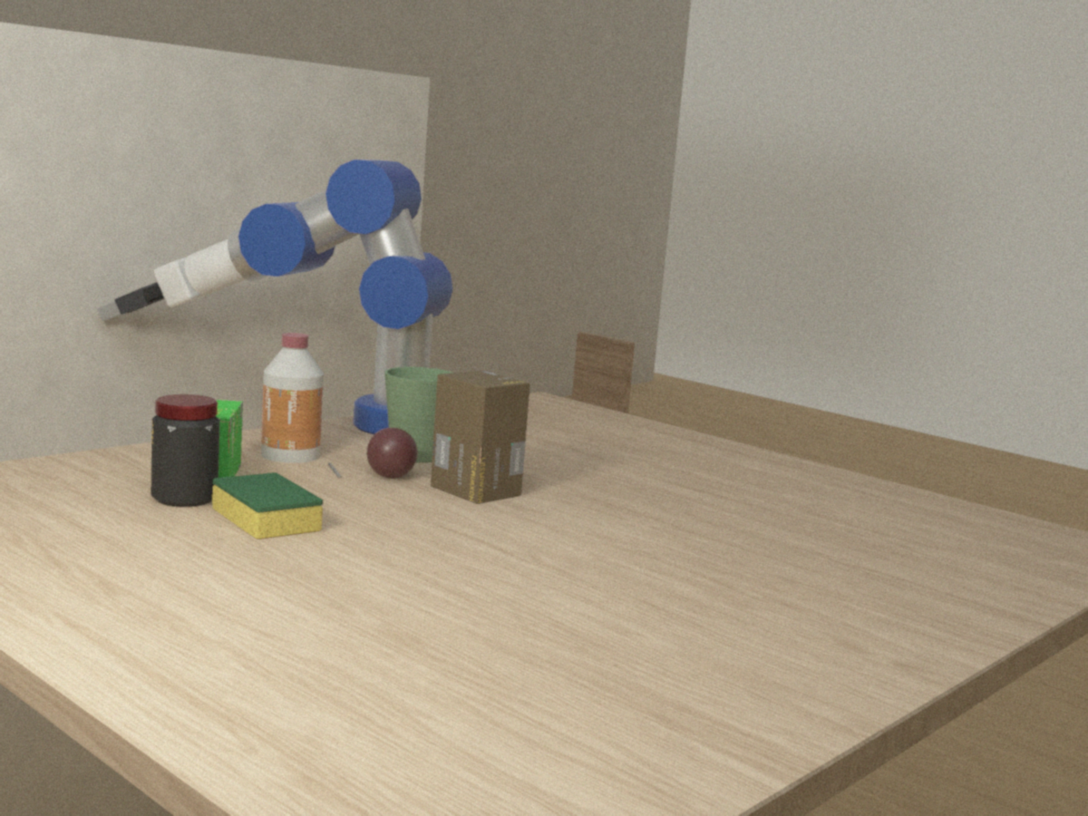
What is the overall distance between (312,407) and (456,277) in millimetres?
3769

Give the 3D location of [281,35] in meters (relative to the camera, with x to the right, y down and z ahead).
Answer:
(-0.889, -1.260, 4.213)

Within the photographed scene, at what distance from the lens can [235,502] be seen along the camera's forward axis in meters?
1.172

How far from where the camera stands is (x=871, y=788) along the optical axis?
237.2 cm

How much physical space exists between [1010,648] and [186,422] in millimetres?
773

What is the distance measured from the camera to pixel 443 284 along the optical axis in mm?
1593

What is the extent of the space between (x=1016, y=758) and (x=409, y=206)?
70.16 inches

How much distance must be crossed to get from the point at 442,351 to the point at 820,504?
382.4 centimetres

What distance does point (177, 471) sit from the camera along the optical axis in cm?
120.6

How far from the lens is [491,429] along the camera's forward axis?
1.303 metres

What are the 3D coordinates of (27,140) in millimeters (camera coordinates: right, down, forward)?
(-662, -342, 1596)

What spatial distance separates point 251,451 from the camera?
4.749ft

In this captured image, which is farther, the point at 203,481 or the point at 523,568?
the point at 203,481

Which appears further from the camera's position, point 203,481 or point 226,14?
point 226,14

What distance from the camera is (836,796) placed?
2330 millimetres

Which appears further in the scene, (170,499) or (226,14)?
(226,14)

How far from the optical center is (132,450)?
141.3 centimetres

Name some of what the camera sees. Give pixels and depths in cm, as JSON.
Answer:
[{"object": "ball", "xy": [392, 452], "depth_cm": 135.3}, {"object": "jar", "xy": [184, 450], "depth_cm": 120.2}]
